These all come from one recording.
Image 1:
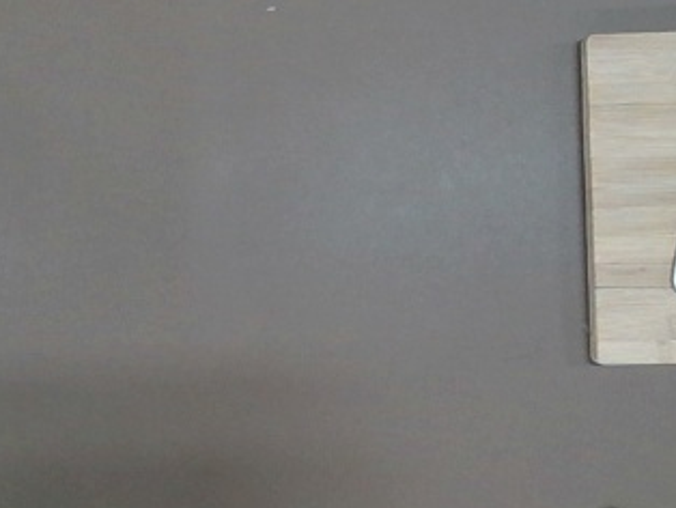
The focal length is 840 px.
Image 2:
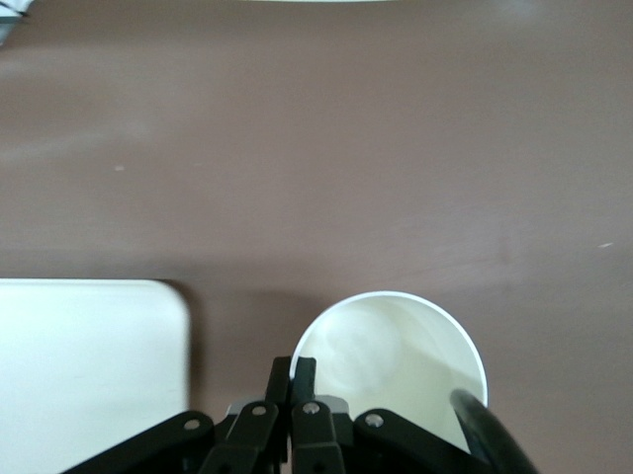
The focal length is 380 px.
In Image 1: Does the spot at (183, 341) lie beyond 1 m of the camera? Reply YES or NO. NO
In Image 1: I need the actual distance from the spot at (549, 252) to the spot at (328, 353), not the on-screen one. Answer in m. My estimate is 0.179 m.
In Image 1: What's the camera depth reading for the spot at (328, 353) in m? Roughly 0.618 m from the viewpoint.
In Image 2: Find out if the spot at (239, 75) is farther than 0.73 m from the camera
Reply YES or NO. NO
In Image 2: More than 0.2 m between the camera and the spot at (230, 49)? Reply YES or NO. YES
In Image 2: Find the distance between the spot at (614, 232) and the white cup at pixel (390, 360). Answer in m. 0.215 m or so.
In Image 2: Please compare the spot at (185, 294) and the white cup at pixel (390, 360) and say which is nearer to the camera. The nearer one is the white cup at pixel (390, 360).
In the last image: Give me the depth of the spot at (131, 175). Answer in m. About 0.305 m from the camera.
